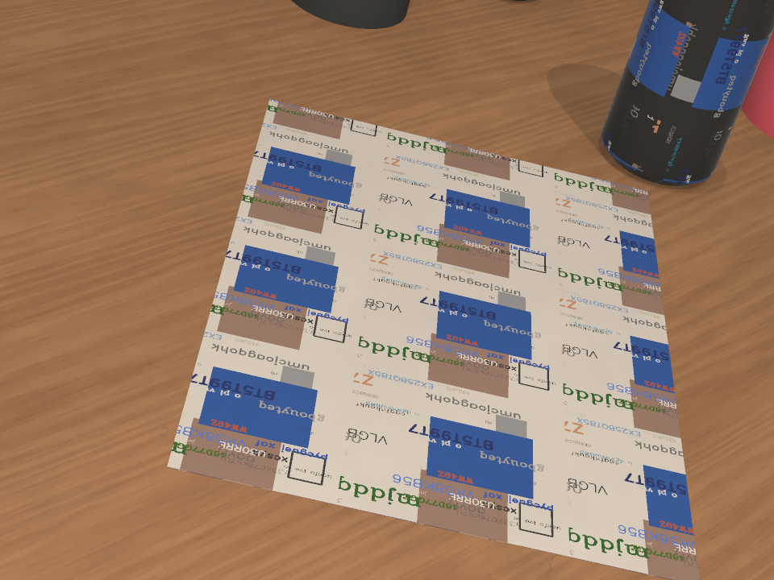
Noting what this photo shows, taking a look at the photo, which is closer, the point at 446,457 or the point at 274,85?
the point at 446,457

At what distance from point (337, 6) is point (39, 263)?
0.315m

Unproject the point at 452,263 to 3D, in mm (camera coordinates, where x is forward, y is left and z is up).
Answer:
(747, -31, 13)

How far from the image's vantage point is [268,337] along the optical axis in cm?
66.6

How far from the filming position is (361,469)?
613 mm

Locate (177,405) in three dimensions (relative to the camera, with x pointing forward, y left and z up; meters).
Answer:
(0.618, 0.083, -0.046)

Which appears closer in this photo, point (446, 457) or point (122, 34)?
point (446, 457)

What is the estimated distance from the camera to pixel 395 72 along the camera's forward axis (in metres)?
0.893

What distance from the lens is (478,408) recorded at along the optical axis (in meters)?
0.661

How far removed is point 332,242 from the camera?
0.736 m

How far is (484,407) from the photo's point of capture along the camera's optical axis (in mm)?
663

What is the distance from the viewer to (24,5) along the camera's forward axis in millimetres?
853

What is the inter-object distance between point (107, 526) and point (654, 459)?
0.237 m

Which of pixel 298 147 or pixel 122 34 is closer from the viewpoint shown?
pixel 298 147

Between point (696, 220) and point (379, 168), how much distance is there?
174mm

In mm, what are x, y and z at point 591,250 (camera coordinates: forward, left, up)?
(786, -103, 20)

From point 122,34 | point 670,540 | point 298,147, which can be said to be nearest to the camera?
point 670,540

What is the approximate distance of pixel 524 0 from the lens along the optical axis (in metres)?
1.016

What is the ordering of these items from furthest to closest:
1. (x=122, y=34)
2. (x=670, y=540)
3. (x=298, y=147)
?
(x=122, y=34) > (x=298, y=147) > (x=670, y=540)

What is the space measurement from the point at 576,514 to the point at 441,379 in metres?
0.088

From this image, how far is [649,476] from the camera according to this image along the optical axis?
651 mm

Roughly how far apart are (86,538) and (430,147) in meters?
0.349

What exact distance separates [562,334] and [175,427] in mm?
200
